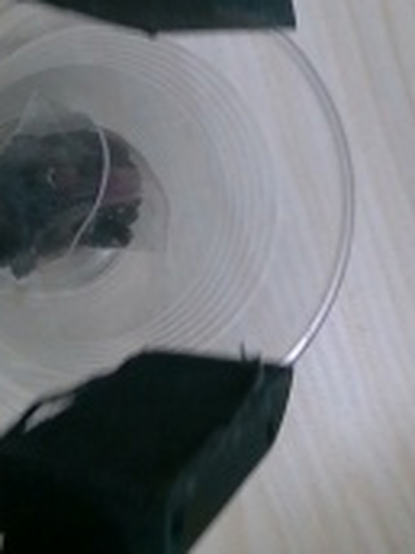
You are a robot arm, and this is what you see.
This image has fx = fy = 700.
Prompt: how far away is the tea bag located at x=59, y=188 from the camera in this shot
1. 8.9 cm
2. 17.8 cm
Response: 2. 17.8 cm

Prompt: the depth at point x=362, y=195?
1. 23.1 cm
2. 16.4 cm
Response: 1. 23.1 cm

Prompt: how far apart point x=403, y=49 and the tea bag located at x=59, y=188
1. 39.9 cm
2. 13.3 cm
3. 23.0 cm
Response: 2. 13.3 cm

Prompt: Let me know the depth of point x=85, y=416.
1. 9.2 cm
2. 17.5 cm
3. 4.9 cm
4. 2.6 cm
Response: 1. 9.2 cm

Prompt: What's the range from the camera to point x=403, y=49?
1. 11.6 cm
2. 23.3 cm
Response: 2. 23.3 cm

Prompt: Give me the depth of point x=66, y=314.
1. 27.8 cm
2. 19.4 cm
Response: 2. 19.4 cm

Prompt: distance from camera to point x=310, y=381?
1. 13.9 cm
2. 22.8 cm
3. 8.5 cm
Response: 2. 22.8 cm

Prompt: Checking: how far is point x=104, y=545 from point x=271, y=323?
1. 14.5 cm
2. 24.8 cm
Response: 1. 14.5 cm

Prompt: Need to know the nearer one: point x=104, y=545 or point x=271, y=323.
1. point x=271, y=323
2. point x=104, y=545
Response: 2. point x=104, y=545

